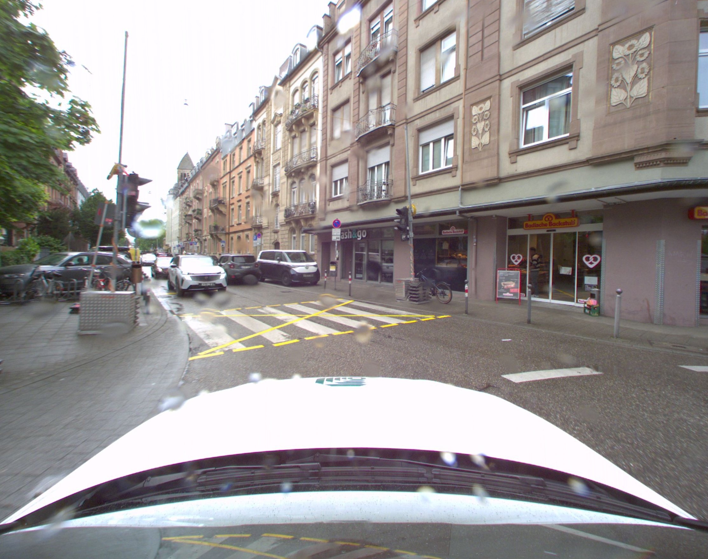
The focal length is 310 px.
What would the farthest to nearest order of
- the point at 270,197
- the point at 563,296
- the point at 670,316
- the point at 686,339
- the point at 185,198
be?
the point at 185,198 > the point at 270,197 > the point at 563,296 > the point at 670,316 > the point at 686,339

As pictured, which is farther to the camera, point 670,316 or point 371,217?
point 371,217

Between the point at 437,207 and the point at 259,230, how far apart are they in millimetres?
20518

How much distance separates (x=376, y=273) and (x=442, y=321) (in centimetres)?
1120

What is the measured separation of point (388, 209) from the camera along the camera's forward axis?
1510cm

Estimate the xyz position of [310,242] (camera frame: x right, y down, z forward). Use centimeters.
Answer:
(-323, -265, 2193)

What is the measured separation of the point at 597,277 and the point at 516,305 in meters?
2.18

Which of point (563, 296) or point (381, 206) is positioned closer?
point (563, 296)

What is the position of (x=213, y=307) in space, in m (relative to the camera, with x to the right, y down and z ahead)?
(-4.42, 0.86, 9.44)

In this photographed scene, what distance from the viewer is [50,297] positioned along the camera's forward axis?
28.0 ft

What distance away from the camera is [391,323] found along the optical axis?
7357 millimetres

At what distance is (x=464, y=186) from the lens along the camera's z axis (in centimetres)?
1164

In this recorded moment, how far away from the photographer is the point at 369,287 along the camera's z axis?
15139mm

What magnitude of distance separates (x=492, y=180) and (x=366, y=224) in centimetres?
575

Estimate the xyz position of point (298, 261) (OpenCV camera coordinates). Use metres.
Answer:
(-2.99, -0.94, 16.03)

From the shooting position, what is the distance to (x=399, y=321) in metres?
7.65

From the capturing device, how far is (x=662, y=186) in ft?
22.5

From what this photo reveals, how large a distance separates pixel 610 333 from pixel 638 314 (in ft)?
6.96

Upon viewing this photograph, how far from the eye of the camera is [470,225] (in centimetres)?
1155

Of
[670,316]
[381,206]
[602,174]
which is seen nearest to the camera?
[670,316]

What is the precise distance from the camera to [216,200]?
37.9 metres

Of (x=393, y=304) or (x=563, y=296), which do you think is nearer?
(x=393, y=304)

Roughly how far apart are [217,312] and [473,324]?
6685 mm
